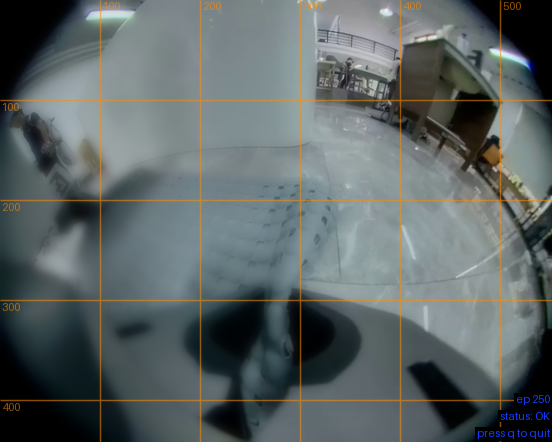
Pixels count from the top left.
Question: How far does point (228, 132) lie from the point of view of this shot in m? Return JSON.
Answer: {"result_m": 0.317}

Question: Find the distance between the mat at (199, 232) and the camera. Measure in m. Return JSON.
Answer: {"result_m": 0.177}

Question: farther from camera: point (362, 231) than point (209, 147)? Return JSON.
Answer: {"result": false}

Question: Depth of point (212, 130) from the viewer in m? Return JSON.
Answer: {"result_m": 0.316}

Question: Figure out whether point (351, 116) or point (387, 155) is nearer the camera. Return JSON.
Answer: {"result": "point (387, 155)"}

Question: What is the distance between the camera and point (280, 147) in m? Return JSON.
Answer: {"result_m": 0.336}

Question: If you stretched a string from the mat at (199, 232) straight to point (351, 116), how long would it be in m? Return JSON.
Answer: {"result_m": 1.257}

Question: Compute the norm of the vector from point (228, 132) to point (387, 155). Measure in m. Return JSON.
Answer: {"result_m": 0.519}

